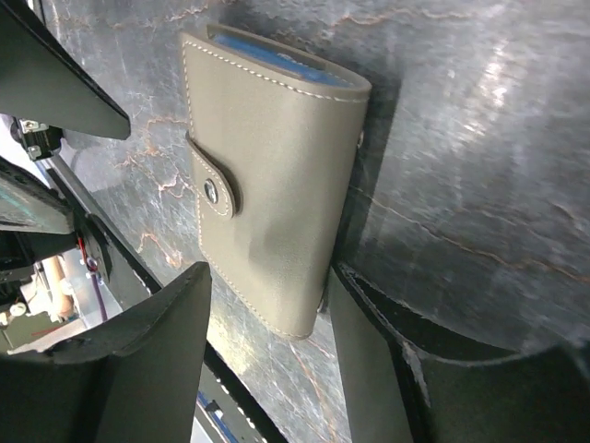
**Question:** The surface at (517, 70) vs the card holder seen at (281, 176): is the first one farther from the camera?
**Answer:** No

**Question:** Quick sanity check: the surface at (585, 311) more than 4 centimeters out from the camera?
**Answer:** Yes

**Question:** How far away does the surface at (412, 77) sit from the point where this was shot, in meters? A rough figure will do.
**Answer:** 0.10 meters

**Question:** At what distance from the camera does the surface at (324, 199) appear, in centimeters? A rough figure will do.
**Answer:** 12 centimeters

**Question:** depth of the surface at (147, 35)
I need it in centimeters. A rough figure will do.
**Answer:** 20 centimeters

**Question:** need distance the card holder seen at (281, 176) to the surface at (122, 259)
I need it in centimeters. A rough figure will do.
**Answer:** 34 centimeters

